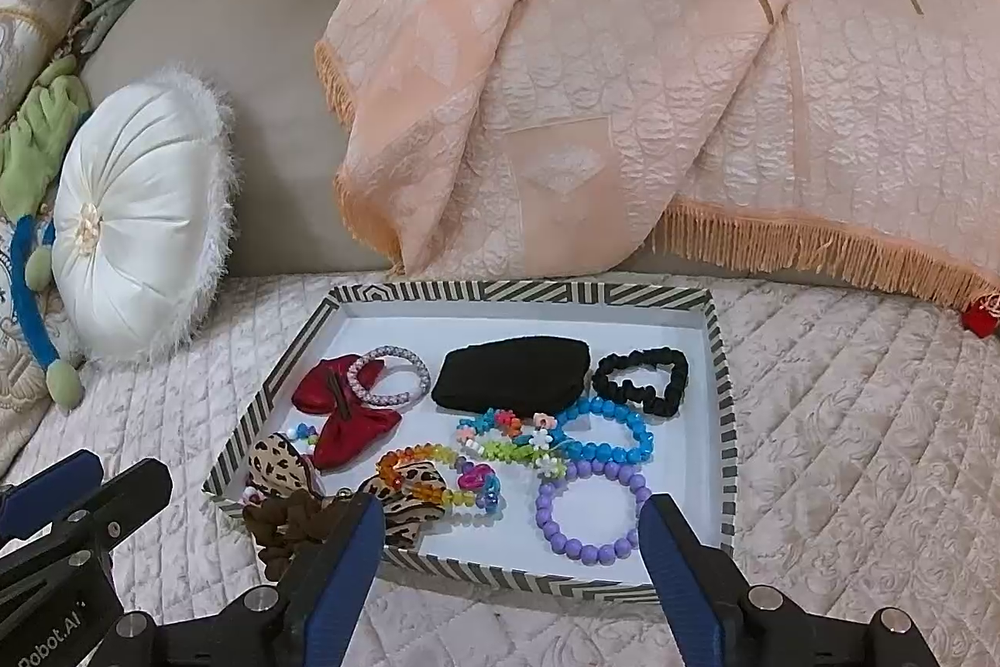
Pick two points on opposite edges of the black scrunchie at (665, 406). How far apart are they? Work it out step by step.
Actual size ≈ 6.3 cm
Edge pixels: (600, 360), (684, 389)
Size in the image = √((684 - 600)² + (389 - 360)²) = 89 px
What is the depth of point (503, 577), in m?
0.223
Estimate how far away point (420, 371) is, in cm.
36.3
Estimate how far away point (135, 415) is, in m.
0.413
